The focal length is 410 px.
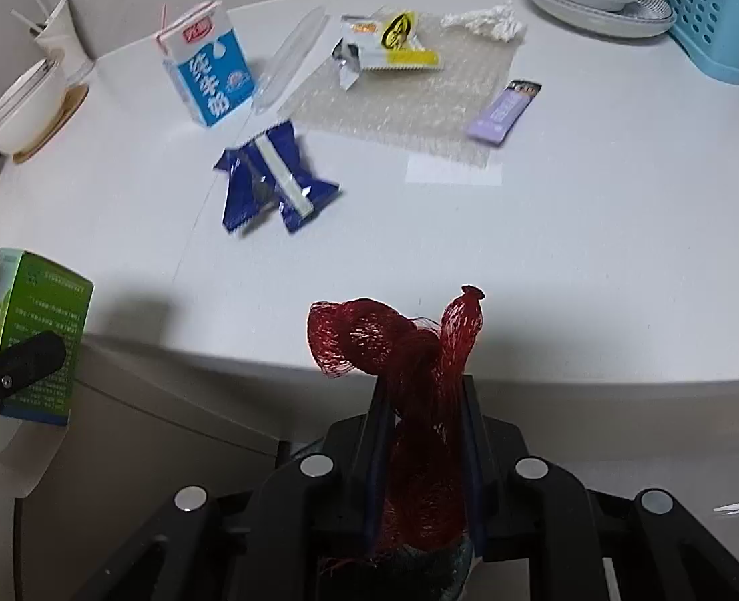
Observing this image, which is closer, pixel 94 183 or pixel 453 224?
pixel 453 224

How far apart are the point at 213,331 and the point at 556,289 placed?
0.206 m

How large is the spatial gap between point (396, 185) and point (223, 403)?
0.417 meters

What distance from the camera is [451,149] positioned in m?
0.276

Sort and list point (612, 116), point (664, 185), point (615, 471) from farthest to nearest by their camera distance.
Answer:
point (615, 471)
point (612, 116)
point (664, 185)

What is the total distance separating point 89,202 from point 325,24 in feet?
1.104

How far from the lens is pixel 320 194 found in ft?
0.851

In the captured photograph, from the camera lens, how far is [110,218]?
0.323 meters

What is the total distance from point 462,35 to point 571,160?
0.198m

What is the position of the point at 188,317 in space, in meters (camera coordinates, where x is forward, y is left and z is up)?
(0.254, 0.120, -0.012)

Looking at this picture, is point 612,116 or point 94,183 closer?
point 612,116

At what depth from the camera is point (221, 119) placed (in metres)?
0.353

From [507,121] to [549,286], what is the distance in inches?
5.36

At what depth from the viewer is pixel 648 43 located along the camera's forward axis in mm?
320

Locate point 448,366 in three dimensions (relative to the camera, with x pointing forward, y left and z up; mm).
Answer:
(109, -21, -18)

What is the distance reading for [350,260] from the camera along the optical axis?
9.79 inches

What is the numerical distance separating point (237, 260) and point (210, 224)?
0.047 m

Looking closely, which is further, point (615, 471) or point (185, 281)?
point (615, 471)

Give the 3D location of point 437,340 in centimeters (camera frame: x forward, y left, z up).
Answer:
(11.2, -1.9, -1.1)

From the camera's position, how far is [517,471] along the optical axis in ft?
0.234

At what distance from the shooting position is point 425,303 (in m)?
0.226

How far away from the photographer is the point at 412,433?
11.1cm

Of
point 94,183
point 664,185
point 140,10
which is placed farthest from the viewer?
point 140,10
